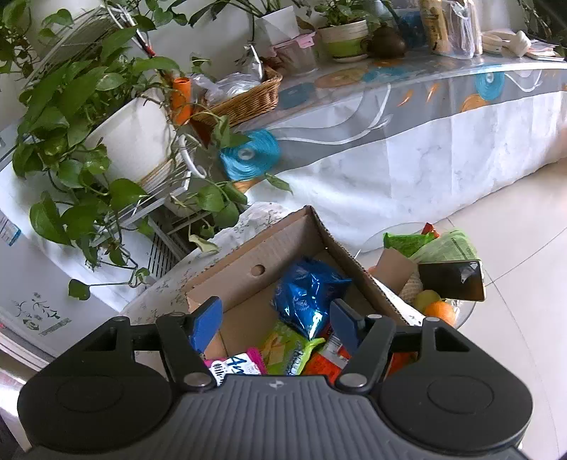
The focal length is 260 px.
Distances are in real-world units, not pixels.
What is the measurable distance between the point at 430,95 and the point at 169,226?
724 millimetres

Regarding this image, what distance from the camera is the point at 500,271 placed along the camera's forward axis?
1.513 feet

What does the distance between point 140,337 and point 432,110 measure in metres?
0.569

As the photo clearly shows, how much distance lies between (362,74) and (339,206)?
0.294 metres

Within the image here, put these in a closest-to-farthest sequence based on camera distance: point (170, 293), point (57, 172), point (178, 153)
point (57, 172) → point (178, 153) → point (170, 293)

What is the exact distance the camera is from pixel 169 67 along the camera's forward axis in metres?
0.328

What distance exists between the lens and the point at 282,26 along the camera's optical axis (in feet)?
1.487

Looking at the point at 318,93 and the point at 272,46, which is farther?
the point at 272,46

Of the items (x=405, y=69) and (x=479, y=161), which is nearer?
(x=405, y=69)

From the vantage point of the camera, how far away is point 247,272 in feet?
1.079

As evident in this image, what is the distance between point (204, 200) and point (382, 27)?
0.593 m

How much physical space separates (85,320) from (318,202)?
588 mm

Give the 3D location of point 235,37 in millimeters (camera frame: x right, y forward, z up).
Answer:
(-105, 535, 538)

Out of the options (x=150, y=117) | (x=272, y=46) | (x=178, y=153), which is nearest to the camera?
(x=150, y=117)

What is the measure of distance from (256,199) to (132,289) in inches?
13.89

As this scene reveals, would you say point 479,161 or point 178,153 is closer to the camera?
point 178,153

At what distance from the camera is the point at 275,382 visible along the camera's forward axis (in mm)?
56

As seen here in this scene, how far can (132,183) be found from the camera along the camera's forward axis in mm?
319

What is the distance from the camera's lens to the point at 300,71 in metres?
0.563

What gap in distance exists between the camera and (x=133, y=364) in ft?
0.188

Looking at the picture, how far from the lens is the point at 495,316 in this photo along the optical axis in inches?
16.20

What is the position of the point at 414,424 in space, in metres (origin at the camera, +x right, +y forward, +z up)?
(0.028, 0.038, -0.037)

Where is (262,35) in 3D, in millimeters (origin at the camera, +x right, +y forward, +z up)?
(-33, 504, 508)
